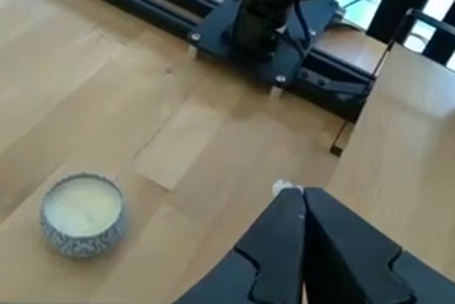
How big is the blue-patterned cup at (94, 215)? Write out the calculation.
Actual size ~ 6.1 cm
Opposite edges: (40, 215), (126, 215)
Size in the image = 126 - 40 = 86 px
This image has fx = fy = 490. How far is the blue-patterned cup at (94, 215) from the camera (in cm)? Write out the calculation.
Distance = focal length * actual size / size in the image = 490 * 6.1 / 86 = 34.8 cm
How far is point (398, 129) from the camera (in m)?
0.339
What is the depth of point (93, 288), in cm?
36.2
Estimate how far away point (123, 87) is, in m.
0.506
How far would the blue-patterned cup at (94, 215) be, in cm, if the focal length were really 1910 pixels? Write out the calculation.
Distance = focal length * actual size / size in the image = 1910 * 6.1 / 86 = 135.5 cm
